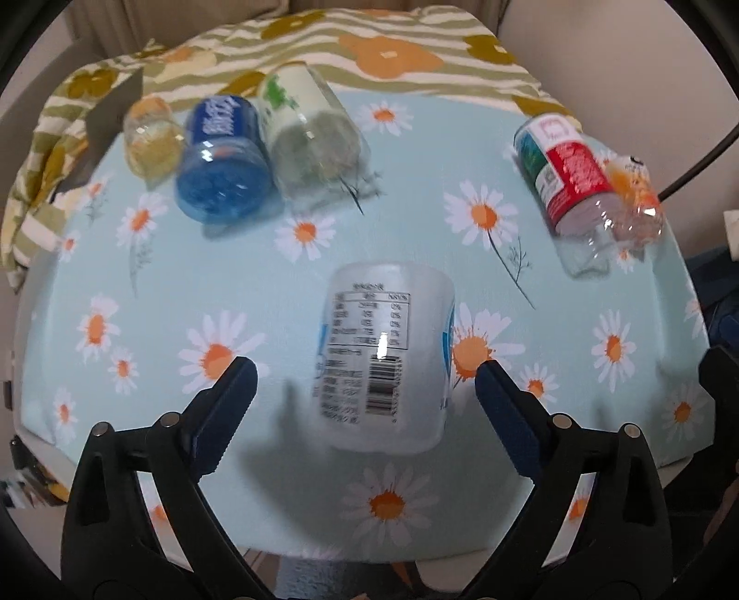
which nearer the point at column 416, row 110 or the point at column 252, row 75: the point at column 416, row 110
nearer of the point at column 172, row 384 and the point at column 461, row 515: the point at column 461, row 515
shallower of the point at column 489, row 157 and the point at column 237, row 445: the point at column 237, row 445
distance between the point at column 234, row 348 and the point at column 489, row 157: 250 millimetres
the point at column 237, row 445 to the point at column 172, row 384 dist: 59 millimetres
measured depth of the point at column 234, row 348: 156 millimetres
